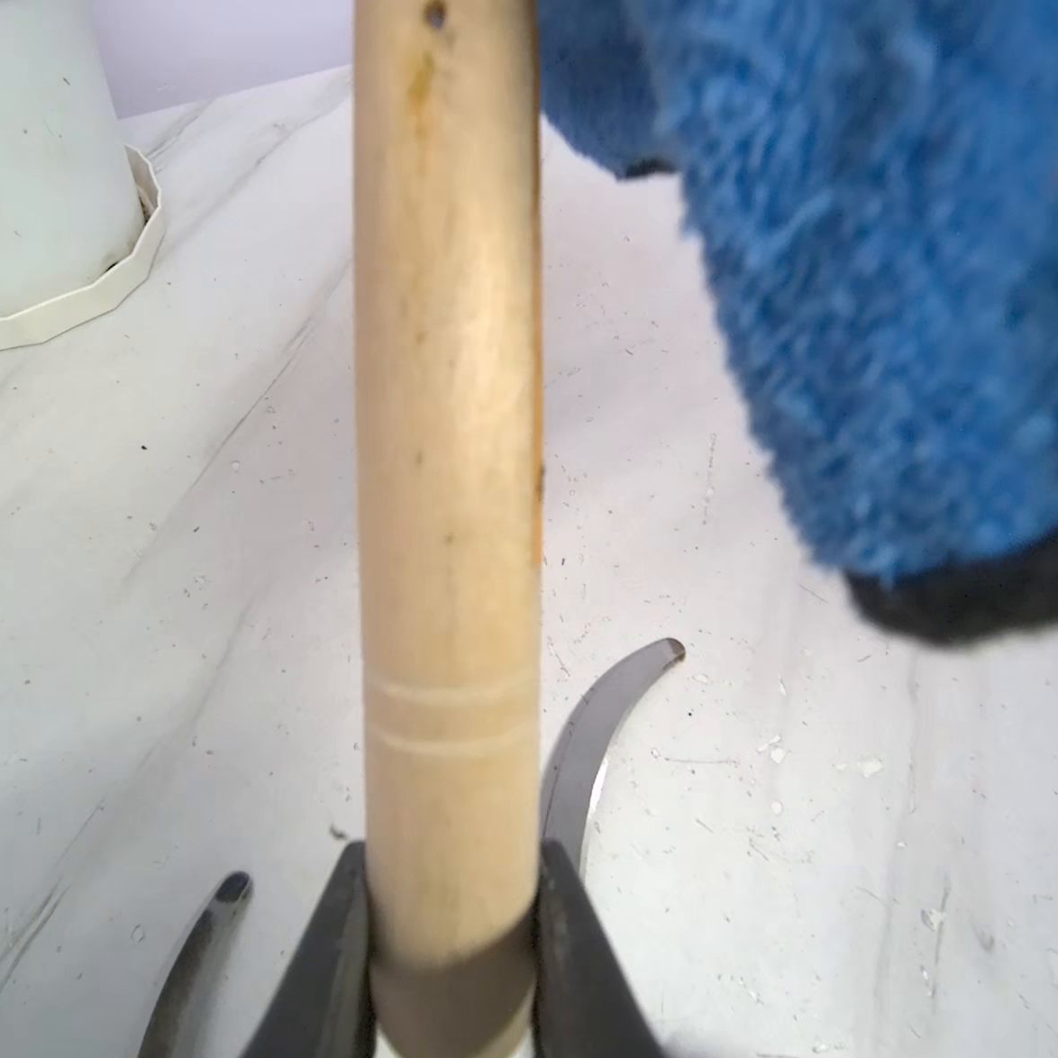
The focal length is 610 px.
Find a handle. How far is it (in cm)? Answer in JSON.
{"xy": [448, 422], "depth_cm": 6.7}
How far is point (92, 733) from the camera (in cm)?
21.1
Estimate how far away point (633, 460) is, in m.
0.30
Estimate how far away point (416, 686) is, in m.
0.07
